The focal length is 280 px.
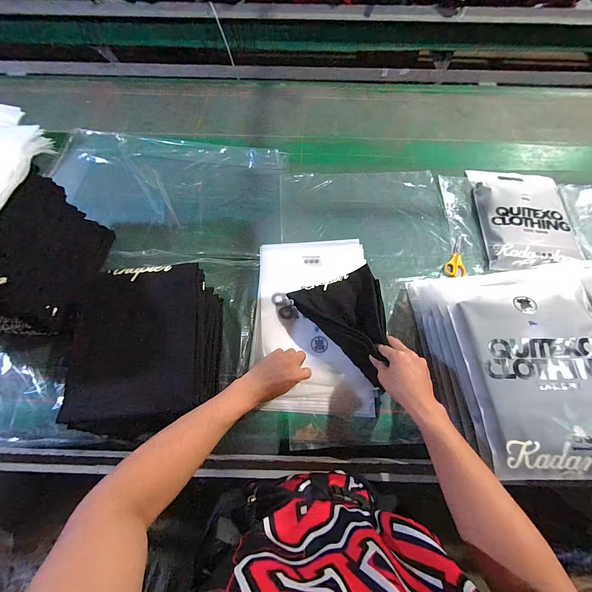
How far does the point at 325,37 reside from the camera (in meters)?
1.51

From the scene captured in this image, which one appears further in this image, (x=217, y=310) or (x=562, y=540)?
(x=562, y=540)

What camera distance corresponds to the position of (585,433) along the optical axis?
0.39 meters

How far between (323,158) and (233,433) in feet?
2.69

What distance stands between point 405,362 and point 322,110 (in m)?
0.95

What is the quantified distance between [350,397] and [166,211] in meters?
0.70

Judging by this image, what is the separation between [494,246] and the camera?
0.70 metres

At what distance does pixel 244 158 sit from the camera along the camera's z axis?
2.844ft

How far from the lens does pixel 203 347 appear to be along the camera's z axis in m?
0.56

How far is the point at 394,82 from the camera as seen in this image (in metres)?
1.11

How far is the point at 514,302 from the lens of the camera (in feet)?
1.63

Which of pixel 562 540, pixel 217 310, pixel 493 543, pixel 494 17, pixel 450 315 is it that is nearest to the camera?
pixel 493 543

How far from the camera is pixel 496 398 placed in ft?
1.39

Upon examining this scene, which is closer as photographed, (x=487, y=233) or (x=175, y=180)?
(x=487, y=233)

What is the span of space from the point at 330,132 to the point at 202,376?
866mm

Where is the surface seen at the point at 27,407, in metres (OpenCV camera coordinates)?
(-0.538, 0.223, 0.554)

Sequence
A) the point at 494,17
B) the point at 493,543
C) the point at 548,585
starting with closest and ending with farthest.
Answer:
the point at 548,585
the point at 493,543
the point at 494,17

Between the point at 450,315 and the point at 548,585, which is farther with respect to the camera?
the point at 450,315

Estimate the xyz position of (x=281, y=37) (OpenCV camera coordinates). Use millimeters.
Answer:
(-82, -1464, 1563)

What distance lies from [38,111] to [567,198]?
170.0 centimetres

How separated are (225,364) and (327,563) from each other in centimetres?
37.4

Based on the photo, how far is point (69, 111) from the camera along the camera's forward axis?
991 millimetres

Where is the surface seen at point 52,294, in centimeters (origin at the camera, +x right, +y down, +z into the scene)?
(-51.0, -0.4, 57.7)
